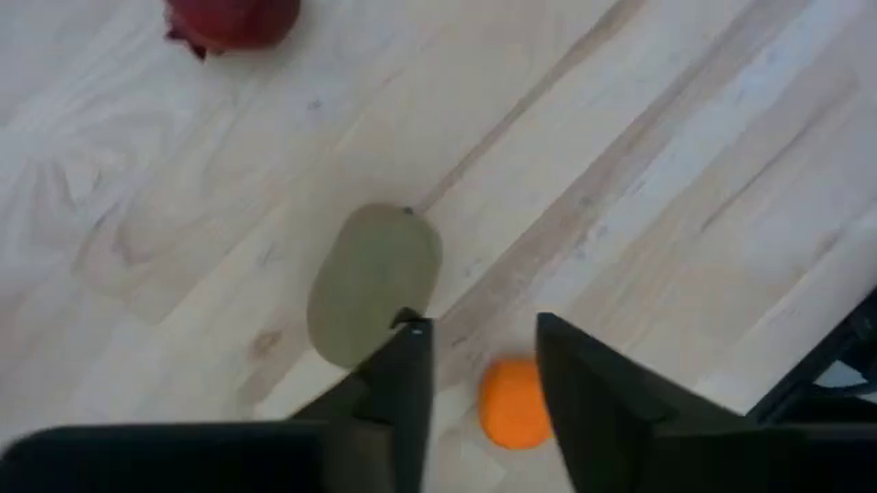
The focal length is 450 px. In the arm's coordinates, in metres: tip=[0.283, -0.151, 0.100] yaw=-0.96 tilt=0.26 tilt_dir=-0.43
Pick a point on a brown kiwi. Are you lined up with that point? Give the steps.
Brown kiwi: pixel (373, 280)
Spot straight below the gripper: (417, 247)
Gap right in the image ≈ -0.022 m
Gap up in the image ≈ -0.010 m
Image right, in the arm's axes = (cos(yaw), sin(yaw)) = (cos(-0.96), sin(-0.96)) = (0.574, -0.819)
Image up, in the arm's axes = (-sin(yaw), cos(yaw)) = (0.819, 0.574)
Move = gap right × image right + gap up × image up = -0.022 × (0.574, -0.819) + (-0.010) × (0.819, 0.574) = (-0.021, 0.012) m
Target = tip + move = (0.283, -0.151) + (-0.021, 0.012) = (0.262, -0.139) m
Length of the move = √((-0.021)² + 0.012²) = 0.024 m
Lined up (within 0.02 m)? 0.024 ≥ 0.02, so no
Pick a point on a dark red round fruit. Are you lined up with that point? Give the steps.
Dark red round fruit: pixel (235, 21)
Spot straight below the gripper: (417, 247)
Gap right in the image ≈ -0.065 m
Gap up in the image ≈ 0.086 m
Image right, in the arm's axes = (cos(yaw), sin(yaw)) = (cos(-0.96), sin(-0.96)) = (0.574, -0.819)
Image up, in the arm's axes = (-sin(yaw), cos(yaw)) = (0.819, 0.574)
Move = gap right × image right + gap up × image up = -0.065 × (0.574, -0.819) + 0.086 × (0.819, 0.574) = (0.033, 0.103) m
Target = tip + move = (0.283, -0.151) + (0.033, 0.103) = (0.316, -0.048) m
Length of the move = √(0.033² + 0.103²) = 0.108 m
Lined up (within 0.02 m)? 0.108 ≥ 0.02, so no
